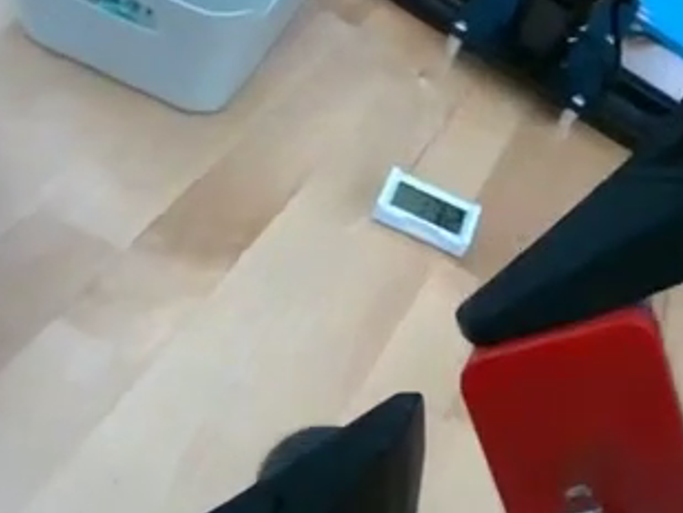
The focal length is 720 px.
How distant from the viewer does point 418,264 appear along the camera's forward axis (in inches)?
17.34

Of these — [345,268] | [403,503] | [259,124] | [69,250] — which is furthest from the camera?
[259,124]

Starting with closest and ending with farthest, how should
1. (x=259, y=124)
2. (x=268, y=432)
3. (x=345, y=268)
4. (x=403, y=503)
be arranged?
(x=403, y=503)
(x=268, y=432)
(x=345, y=268)
(x=259, y=124)

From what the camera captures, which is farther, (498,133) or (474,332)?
(498,133)

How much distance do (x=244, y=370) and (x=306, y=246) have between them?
88mm

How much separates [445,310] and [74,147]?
0.730 feet

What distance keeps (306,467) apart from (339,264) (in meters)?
0.347

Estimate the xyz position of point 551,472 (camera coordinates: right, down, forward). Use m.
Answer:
(0.029, 0.030, 0.095)

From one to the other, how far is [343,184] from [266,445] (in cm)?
17.9

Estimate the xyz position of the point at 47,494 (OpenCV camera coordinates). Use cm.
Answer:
(-12.0, 10.0, 32.2)

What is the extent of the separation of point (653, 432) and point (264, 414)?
28.8cm

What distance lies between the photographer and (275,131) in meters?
0.475

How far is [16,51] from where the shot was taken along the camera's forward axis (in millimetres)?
459

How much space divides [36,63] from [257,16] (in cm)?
13.0

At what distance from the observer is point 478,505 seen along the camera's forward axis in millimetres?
357

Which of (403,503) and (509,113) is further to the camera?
(509,113)

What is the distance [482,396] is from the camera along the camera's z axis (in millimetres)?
96

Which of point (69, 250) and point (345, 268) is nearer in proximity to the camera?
point (69, 250)

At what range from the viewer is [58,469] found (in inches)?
12.92

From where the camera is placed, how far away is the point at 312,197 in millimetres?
450

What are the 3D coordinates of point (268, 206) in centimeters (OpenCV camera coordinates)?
(-4.0, -2.8, 43.8)

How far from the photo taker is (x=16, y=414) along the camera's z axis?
338 mm

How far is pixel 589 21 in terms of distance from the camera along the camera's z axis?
0.556m
